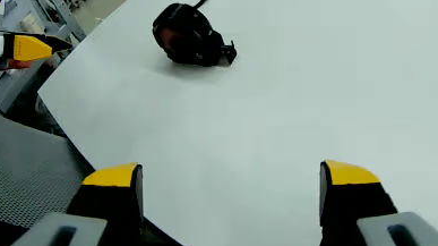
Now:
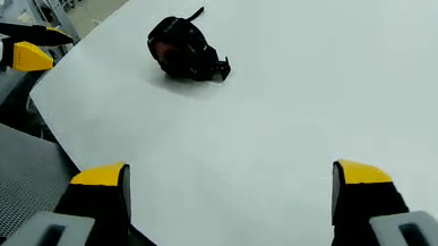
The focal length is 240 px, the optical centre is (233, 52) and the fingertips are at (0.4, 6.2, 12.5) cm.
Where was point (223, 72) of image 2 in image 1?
[230, 56]
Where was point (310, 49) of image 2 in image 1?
[315, 31]
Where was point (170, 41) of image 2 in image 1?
[175, 27]
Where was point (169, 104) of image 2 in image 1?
[176, 94]
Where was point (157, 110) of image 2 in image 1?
[165, 101]
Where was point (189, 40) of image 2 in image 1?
[194, 25]
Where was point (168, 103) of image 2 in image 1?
[175, 93]
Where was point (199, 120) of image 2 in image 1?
[206, 110]
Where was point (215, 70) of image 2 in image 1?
[221, 55]
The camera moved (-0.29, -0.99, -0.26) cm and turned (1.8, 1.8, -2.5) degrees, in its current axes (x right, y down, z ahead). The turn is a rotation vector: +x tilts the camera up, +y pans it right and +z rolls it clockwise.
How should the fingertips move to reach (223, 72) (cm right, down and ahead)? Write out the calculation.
Match in image 1: (230, 56)
Lens distortion: small
Corrected for the turn = (230, 56) rotated by (-1.8, -1.8, 2.5) degrees = (222, 63)
Parallax in y = 63 - 72 = -9 px, too small to triangulate
Estimated depth ~ 32.4 cm
Right of the camera = (x - centre x) * depth / focal length = (223 - 233) * 32.4 / 240 = -1.4 cm
Down from the camera = (y - centre y) * depth / focal length = (72 - 52) * 32.4 / 240 = 2.7 cm
From the fingertips = (right, down, depth) - fingertips = (-1.4, 2.7, 32.4) - (0.4, 6.2, 12.5) = (-1.8, -3.5, 19.9) cm
Would the fingertips close on that exact spot? no
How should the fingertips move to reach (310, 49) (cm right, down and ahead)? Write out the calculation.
Match in image 1: (315, 31)
Lens distortion: small
Corrected for the turn = (315, 31) rotated by (-1.8, -1.8, 2.5) degrees = (307, 42)
Parallax in y = 42 - 49 = -7 px, too small to triangulate
Estimated depth ~ 32.8 cm
Right of the camera ~ 10.9 cm
Down from the camera ~ -0.4 cm
From the fingertips = (right, down, depth) - fingertips = (10.9, -0.4, 32.8) - (0.4, 6.2, 12.5) = (10.5, -6.6, 20.3) cm
Would the fingertips close on that exact spot? no
